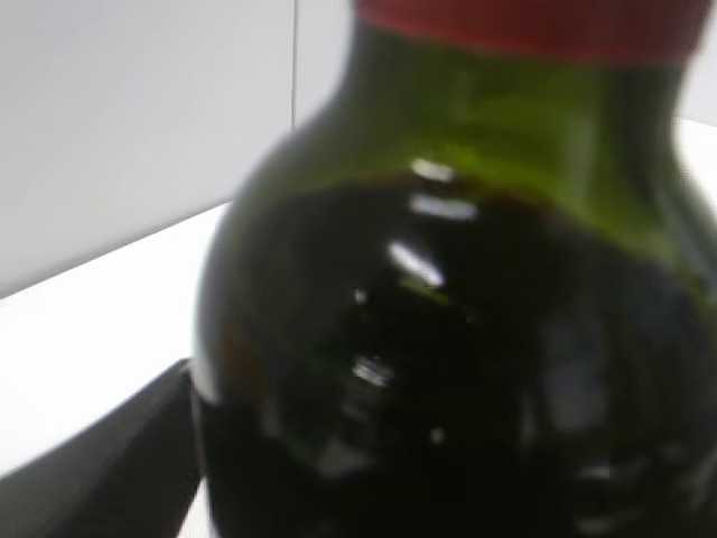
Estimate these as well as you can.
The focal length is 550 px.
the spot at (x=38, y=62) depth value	25 cm
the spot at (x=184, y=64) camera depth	31 cm
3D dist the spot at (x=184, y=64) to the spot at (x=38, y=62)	7 cm
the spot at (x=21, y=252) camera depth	28 cm
